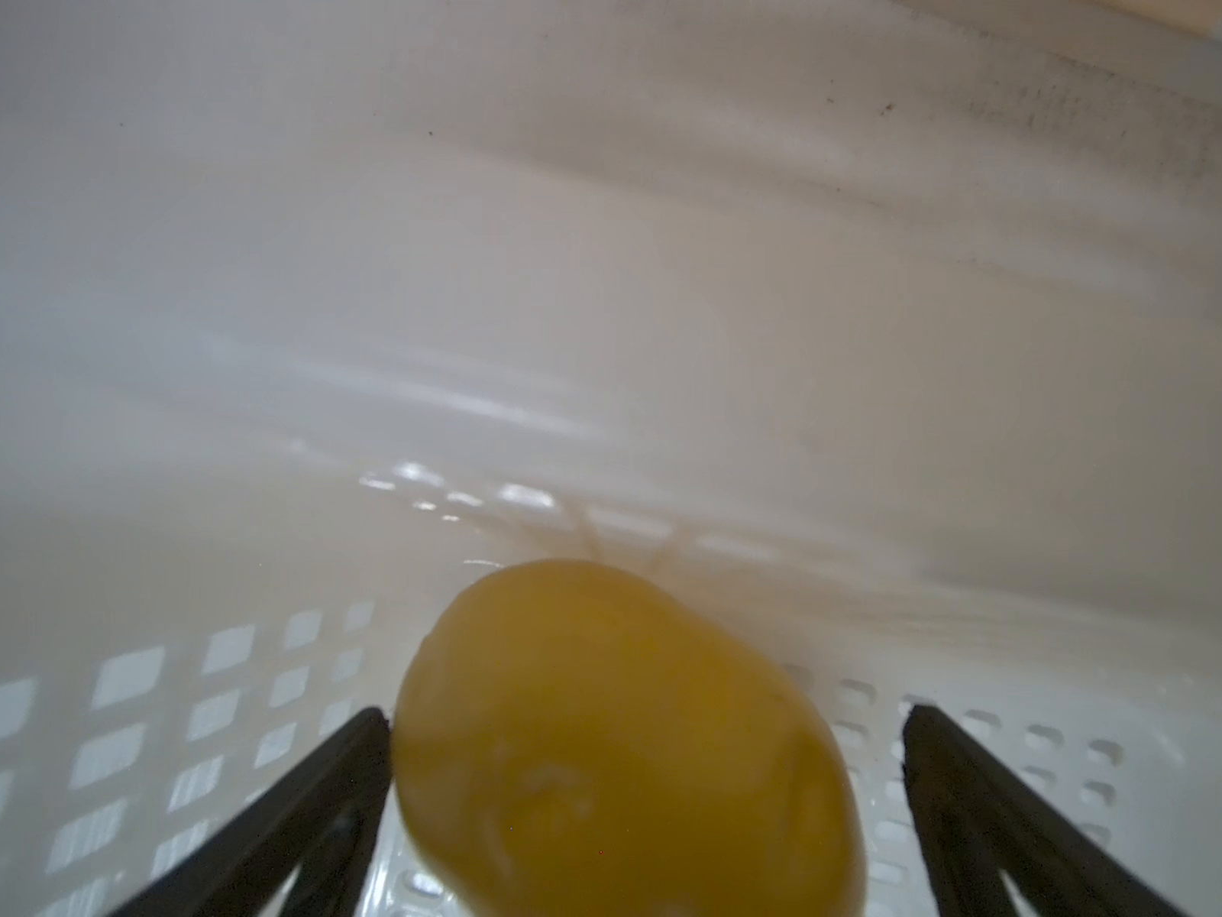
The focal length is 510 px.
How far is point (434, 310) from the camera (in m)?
0.139
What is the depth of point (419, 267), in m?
0.139
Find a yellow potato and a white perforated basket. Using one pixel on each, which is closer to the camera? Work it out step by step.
Yellow potato: pixel (564, 810), depth ≈ 7.8 cm
White perforated basket: pixel (376, 300), depth ≈ 13.9 cm
Compare the depths: 7.8 < 13.9
Closer: yellow potato
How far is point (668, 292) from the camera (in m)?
0.139
